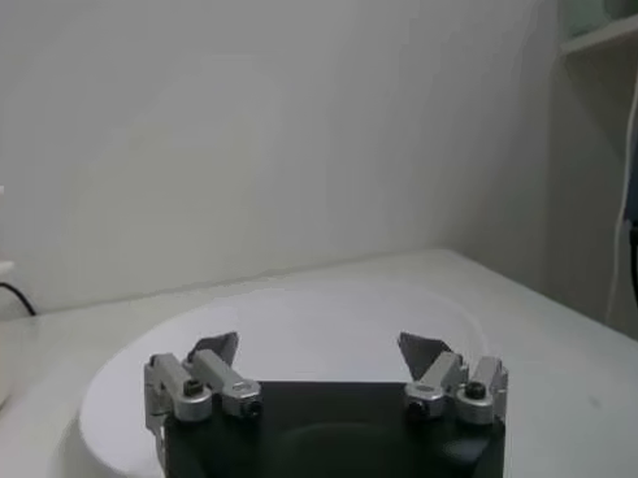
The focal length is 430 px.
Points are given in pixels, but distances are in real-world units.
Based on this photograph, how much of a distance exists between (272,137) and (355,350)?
36.7 cm

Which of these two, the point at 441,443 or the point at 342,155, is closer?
the point at 441,443

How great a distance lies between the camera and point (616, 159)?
0.747 metres

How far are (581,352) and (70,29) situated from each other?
70.3 cm

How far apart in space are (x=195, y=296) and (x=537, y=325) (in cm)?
44.4

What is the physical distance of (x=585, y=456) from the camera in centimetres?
24.1

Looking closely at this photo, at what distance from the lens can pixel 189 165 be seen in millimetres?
626

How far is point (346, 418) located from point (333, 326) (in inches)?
11.75

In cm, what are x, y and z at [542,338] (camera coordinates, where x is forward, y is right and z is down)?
(37.5, 19.3, 8.6)

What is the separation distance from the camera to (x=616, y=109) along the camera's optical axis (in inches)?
28.39

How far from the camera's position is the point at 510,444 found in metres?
0.256

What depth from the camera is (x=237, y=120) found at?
2.040ft

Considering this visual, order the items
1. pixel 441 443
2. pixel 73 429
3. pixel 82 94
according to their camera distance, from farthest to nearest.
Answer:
pixel 82 94 → pixel 73 429 → pixel 441 443

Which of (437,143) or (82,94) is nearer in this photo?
(82,94)

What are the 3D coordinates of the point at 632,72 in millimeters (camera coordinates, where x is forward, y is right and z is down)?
(716, 512, -273)

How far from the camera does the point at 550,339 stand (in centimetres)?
37.3

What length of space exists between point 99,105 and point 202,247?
25.0cm

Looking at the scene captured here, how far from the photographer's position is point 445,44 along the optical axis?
654 mm

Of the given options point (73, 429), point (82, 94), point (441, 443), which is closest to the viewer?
point (441, 443)

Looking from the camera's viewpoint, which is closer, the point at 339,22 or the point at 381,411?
the point at 381,411

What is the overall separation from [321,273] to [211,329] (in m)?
0.256

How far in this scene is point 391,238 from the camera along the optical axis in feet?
2.321

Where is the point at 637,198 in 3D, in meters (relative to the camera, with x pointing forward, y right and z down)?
(0.529, 0.385, -0.049)
